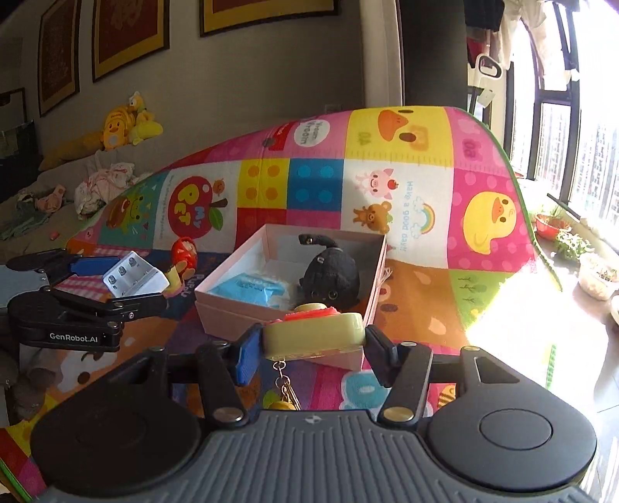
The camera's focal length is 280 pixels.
### Does pixel (298,252) appear deeper in the image than the light blue packet at pixel (255,288)?
1: No
2: Yes
2

### What's the depth to the black plush cat at pixel (329,274)?
1: 332 mm
2: 172 mm
3: 46 mm
4: 89 mm
1

### Is pixel (288,335) less than 60 mm from the camera?
1: No
2: Yes
1

### Report the depth value at pixel (374,194).
1: 327 mm
2: 149 mm
3: 484 mm
4: 221 mm
3

### What depth does the camera see pixel (416,386) at?
1: 36 mm
2: 127 mm
3: 19 mm
4: 68 mm
4

